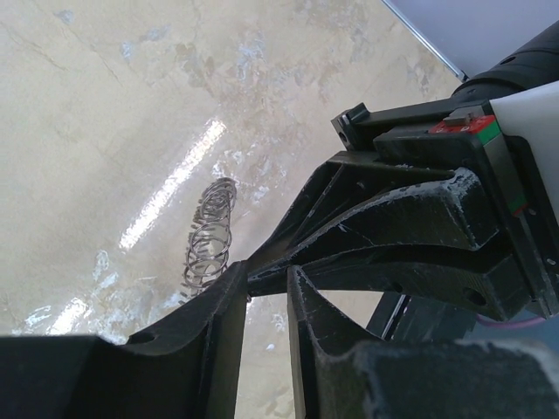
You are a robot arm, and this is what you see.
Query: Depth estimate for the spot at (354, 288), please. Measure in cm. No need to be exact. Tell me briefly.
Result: Roughly 15 centimeters from the viewpoint.
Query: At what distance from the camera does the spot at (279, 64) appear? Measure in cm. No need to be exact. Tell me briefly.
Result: The spot at (279, 64) sits about 46 centimeters away.
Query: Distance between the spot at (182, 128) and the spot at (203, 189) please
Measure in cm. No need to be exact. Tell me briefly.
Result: I get 8 centimeters.
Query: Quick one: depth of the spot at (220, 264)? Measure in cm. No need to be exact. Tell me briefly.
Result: Around 41 centimeters.
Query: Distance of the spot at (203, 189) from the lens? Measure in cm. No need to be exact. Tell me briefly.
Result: Around 41 centimeters.
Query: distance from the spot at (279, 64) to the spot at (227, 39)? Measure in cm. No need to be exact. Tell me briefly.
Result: Estimated: 7 centimeters.
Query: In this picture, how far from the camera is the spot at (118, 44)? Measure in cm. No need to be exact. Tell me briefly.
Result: Close to 39 centimeters.
